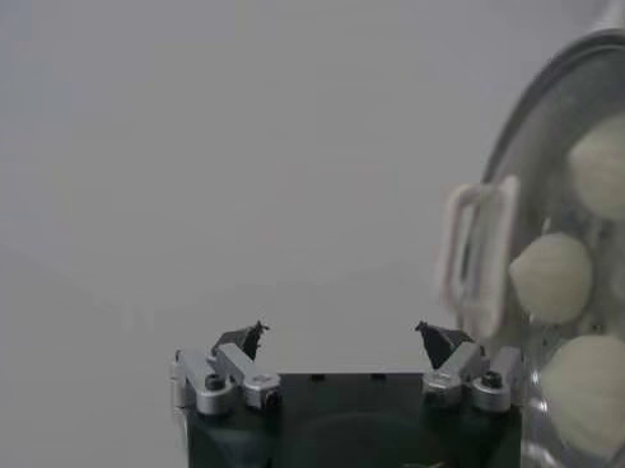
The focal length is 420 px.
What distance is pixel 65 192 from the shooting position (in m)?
0.572

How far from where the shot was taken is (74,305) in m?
0.563

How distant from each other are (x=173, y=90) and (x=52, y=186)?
210mm

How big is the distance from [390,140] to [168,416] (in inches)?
18.98

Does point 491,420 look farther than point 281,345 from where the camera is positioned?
No

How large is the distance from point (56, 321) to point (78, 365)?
66mm

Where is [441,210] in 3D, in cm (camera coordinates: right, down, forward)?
(17.9, -3.3, 58.0)

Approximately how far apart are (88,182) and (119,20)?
9.29 inches

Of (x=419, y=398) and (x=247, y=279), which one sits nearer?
(x=419, y=398)

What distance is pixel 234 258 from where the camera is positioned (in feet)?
1.871

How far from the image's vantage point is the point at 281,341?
1.859ft

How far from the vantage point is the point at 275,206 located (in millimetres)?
575

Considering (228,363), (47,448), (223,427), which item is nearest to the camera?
(223,427)

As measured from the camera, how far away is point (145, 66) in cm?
59.2

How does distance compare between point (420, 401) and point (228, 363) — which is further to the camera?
point (228, 363)

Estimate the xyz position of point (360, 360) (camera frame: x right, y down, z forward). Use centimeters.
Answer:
(6.6, 17.2, 56.8)

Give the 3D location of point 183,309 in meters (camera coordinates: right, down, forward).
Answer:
(-0.173, 0.102, 0.566)

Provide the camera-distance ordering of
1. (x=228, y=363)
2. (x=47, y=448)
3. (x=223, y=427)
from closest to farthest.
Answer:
(x=223, y=427) < (x=228, y=363) < (x=47, y=448)

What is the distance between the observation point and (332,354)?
1.862 ft

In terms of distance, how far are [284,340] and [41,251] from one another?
34.9 centimetres

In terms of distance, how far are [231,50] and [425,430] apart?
58.5 centimetres

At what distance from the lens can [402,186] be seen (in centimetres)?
58.1

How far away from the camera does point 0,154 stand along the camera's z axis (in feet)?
1.860
